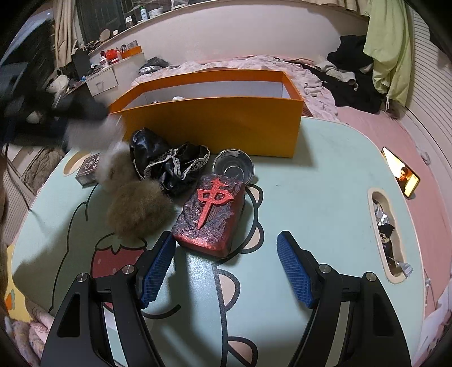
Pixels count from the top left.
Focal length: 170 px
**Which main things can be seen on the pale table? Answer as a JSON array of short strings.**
["orange-brown open box", "red block with a raised design", "shiny black crumpled item", "small round dark grey object", "brown rounded objects"]

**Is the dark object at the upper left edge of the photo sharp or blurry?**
It is blurry.

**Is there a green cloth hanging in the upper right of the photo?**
Yes, a pale green cloth hangs there.

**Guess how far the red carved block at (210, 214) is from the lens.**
116 millimeters

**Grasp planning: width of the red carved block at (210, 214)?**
40 millimeters

